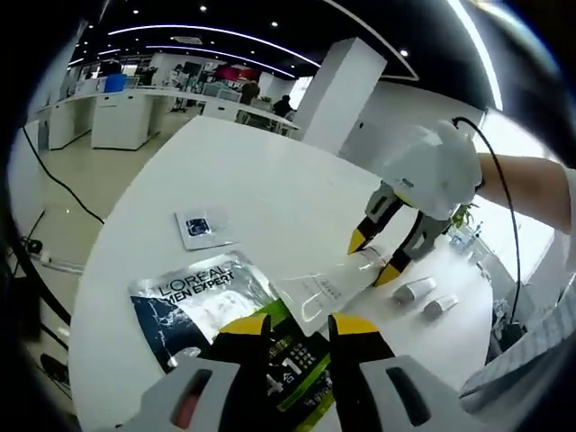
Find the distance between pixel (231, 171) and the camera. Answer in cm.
32.8 centimetres
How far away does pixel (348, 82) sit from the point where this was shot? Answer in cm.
206.0 centimetres
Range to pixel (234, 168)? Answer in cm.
34.4 centimetres
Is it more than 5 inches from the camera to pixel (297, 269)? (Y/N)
Y
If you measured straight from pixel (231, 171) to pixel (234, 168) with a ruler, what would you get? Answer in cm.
1.9 centimetres
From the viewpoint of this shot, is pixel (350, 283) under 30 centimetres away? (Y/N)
Y
